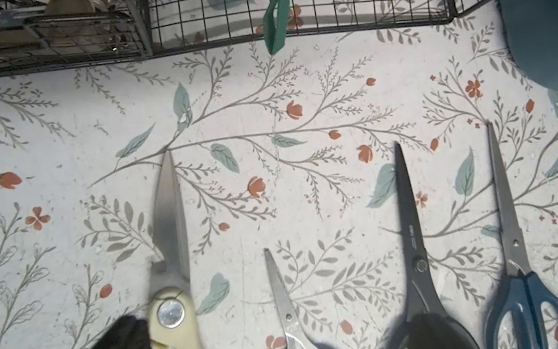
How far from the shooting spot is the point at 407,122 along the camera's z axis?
274 millimetres

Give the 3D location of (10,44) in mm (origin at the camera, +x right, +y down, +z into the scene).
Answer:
(-141, -64, 195)

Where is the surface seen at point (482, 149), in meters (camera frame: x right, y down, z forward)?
(0.148, -0.018, 0.285)

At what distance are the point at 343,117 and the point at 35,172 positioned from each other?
19.3 centimetres

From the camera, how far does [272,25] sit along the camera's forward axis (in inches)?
7.32

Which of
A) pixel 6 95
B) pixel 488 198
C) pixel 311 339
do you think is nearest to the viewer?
pixel 6 95

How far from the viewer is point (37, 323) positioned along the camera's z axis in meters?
0.232

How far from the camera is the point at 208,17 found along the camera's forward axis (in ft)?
0.786

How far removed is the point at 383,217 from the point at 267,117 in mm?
101

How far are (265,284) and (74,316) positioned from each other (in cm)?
11.1

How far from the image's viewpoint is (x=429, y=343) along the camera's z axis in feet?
0.298

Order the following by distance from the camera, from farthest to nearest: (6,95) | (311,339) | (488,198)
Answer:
(488,198), (311,339), (6,95)

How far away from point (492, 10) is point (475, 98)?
0.067 metres

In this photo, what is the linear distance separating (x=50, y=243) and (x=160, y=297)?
70 millimetres

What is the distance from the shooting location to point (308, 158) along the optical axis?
26.0cm

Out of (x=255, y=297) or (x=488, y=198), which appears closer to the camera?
(x=255, y=297)

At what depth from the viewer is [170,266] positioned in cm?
24.3

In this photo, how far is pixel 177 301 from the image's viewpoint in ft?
0.772

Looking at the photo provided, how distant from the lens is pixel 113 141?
23.7cm

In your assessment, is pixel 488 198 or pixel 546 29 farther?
pixel 488 198

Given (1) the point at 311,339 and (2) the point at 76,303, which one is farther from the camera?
(1) the point at 311,339

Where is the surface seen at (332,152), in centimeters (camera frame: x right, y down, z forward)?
(3.6, -1.5, 26.4)

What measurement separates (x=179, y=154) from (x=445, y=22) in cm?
20.8
